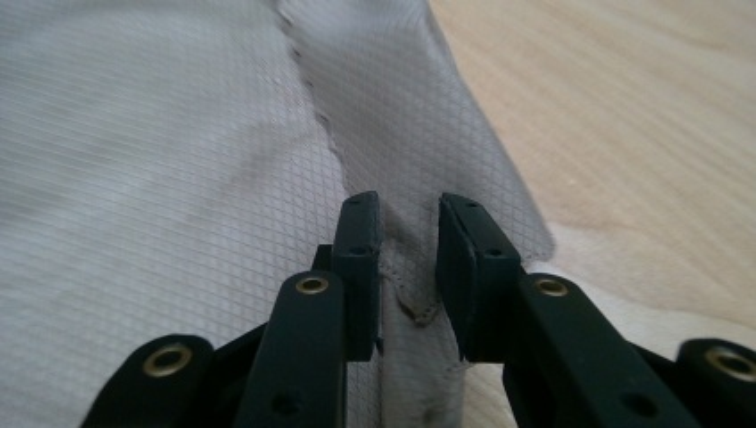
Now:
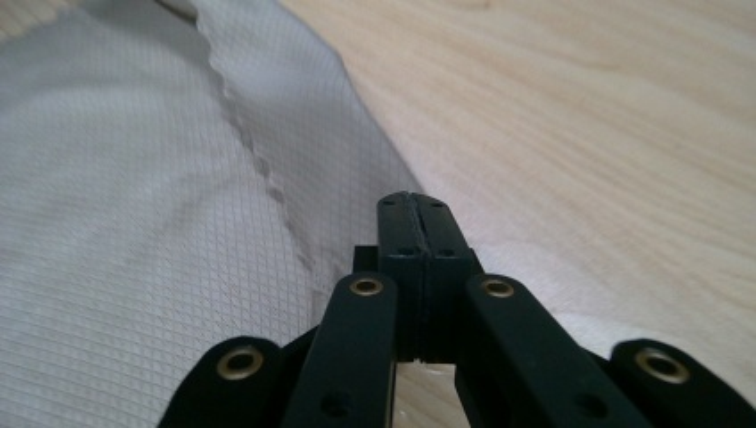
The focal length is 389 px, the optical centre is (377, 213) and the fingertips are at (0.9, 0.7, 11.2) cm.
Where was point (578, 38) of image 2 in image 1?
[681, 11]
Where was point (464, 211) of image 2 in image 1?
[565, 191]
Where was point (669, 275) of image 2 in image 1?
out of view
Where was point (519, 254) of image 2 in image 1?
[627, 243]
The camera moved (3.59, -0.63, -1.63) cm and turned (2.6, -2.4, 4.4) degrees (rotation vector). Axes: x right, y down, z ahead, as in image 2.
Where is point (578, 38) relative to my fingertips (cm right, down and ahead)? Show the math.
In image 1: (681, 11)
Lens distortion: small
Without the rotation = (681, 11) rotated by (-2.6, 2.4, -4.4) degrees = (684, 3)
Shift in x = 684 - 578 = 106 px
Pixels from centre = 684 - 377 = 307 px
Depth = (focal length * move right - pixels from centre * move ahead) / shift = (389 * 3.59 - 307 * (-1.63)) / 106 = (1396.51 - (-500.41)) / 106 = 1896.92 / 106 = 17.9 cm
Right of the camera: about 9.4 cm
Down from the camera: about -8.2 cm
Offset = (right, down, depth) - fingertips = (9.4, -8.2, 17.9) - (0.9, 0.7, 11.2) = (8.5, -8.9, 6.7) cm
Would the fingertips close on that exact spot? no
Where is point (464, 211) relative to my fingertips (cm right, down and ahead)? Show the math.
In image 1: (565, 191)
Lens distortion: small
Without the rotation = (565, 191) rotated by (-2.6, 2.4, -4.4) degrees = (583, 193)
Shift in x = 583 - 464 = 119 px
Pixels from centre = 583 - 377 = 206 px
Depth = (focal length * move right - pixels from centre * move ahead) / shift = (389 * 3.59 - 206 * (-1.63)) / 119 = (1396.51 - (-335.78)) / 119 = 1732.29 / 119 = 14.6 cm
Right of the camera = (x - centre x) * depth / focal length = (464 - 377) * 14.6 / 389 = 3.3 cm
Down from the camera = (y - centre y) * depth / focal length = (211 - 213) * 14.6 / 389 = -0.1 cm
Offset = (right, down, depth) - fingertips = (3.3, -0.1, 14.6) - (0.9, 0.7, 11.2) = (2.4, -0.8, 3.4) cm
Would the fingertips close on that exact spot? no
